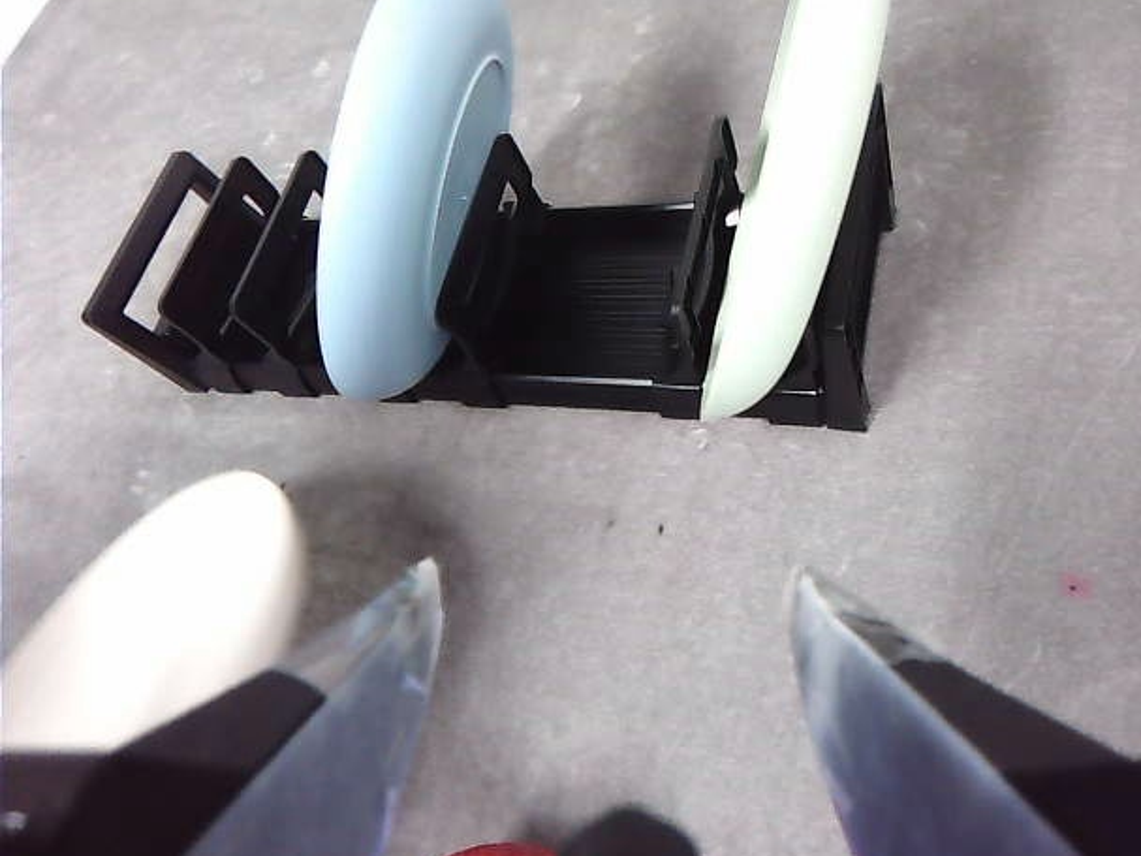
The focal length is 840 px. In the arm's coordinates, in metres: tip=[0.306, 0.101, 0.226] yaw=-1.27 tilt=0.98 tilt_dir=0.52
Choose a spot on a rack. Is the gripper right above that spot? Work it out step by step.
Rack: pixel (583, 317)
Going straight down, the gripper lands at: (790, 809)
Offset right in the image ≈ -0.077 m
Offset up in the image ≈ 0.230 m
Image right, in the arm's axes = (cos(yaw), sin(yaw)) = (cos(-1.27), sin(-1.27)) = (0.296, -0.955)
Image up, in the arm's axes = (-sin(yaw), cos(yaw)) = (0.955, 0.296)
Move = offset right * image right + offset up * image up = -0.077 * (0.296, -0.955) + 0.230 * (0.955, 0.296) = (0.197, 0.142) m
Target = tip + move = (0.306, 0.101) + (0.197, 0.142) = (0.503, 0.243) m
Length of the move = sqrt(0.197^2 + 0.142^2) = 0.243 m
Lined up (within 0.02 m)? 0.243 >= 0.02, so no
